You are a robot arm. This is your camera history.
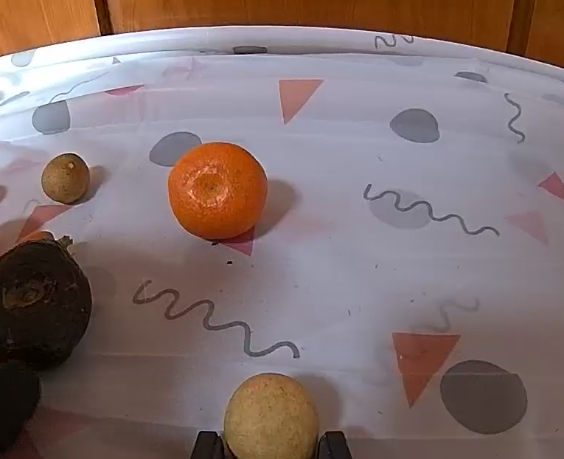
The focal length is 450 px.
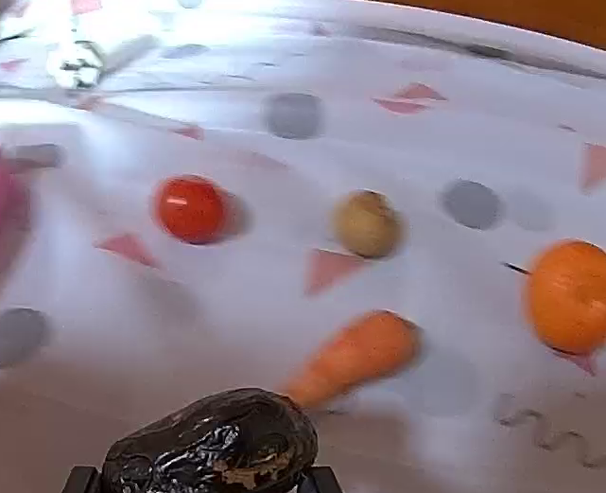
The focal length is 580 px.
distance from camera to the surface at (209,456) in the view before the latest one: 0.10 meters.
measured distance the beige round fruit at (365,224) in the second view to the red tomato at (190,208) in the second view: 0.07 meters.
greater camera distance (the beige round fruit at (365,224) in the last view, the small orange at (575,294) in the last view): The beige round fruit.
